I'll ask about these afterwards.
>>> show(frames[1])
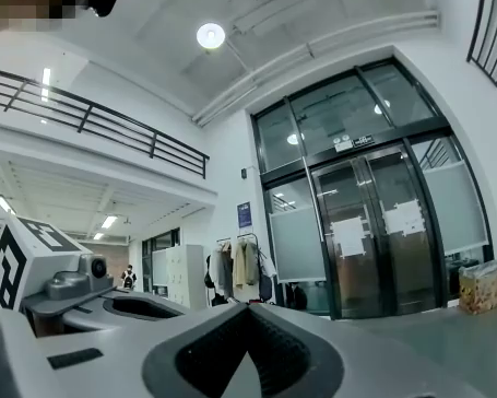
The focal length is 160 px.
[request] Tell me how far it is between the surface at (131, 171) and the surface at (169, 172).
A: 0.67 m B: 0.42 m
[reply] A: 0.67 m
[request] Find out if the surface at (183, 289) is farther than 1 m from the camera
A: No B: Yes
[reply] B: Yes
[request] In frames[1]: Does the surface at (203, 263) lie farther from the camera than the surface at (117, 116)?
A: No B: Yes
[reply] B: Yes
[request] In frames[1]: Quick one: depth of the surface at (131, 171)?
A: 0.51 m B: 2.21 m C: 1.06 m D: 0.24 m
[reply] B: 2.21 m
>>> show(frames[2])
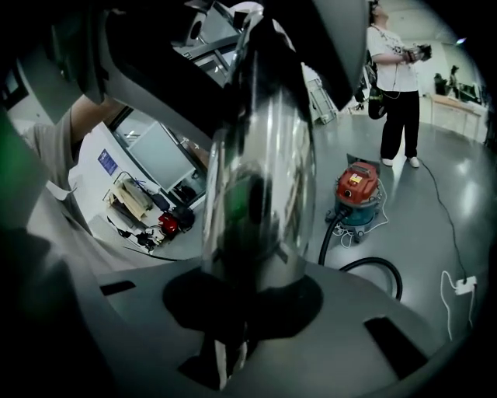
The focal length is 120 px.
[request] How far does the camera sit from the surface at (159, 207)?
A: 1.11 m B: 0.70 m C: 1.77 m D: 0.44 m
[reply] C: 1.77 m
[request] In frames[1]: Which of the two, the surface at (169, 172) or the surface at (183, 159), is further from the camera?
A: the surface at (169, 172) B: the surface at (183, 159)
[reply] B: the surface at (183, 159)
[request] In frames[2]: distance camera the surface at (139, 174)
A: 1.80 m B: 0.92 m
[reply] A: 1.80 m
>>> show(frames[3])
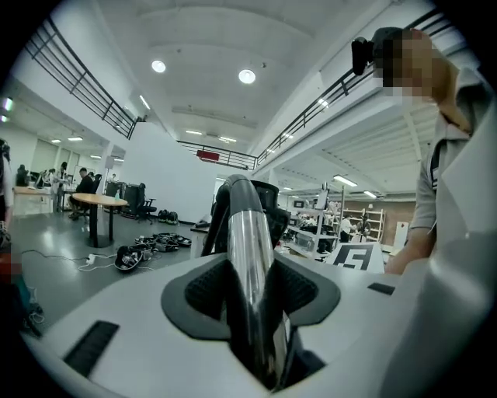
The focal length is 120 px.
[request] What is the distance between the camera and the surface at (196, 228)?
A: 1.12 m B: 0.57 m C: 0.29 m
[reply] A: 1.12 m
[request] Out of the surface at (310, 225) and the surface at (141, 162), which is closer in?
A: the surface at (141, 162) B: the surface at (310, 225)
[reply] B: the surface at (310, 225)
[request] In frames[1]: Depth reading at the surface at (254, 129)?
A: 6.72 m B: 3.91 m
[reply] B: 3.91 m
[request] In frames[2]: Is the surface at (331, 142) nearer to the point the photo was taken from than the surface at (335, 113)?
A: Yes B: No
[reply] A: Yes
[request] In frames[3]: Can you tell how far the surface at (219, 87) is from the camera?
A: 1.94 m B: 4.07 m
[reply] B: 4.07 m
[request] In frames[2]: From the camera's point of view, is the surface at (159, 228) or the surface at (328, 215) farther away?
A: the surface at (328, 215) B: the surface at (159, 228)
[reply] B: the surface at (159, 228)
